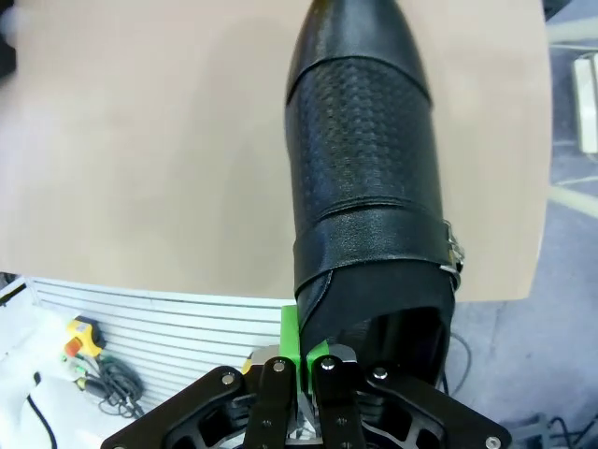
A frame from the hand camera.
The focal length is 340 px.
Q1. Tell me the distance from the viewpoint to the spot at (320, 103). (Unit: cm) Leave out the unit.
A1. 14.0

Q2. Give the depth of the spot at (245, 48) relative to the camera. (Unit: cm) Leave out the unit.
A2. 27.9

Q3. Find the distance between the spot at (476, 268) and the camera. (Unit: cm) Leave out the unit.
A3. 31.0

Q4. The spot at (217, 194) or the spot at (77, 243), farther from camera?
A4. spot at (77, 243)

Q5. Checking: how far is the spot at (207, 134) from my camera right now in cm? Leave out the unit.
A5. 32.0

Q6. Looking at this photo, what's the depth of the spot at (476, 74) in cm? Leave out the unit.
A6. 24.2

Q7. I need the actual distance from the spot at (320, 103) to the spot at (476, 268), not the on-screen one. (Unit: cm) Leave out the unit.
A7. 25.8

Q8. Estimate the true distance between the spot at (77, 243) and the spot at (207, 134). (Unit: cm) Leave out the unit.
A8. 28.6

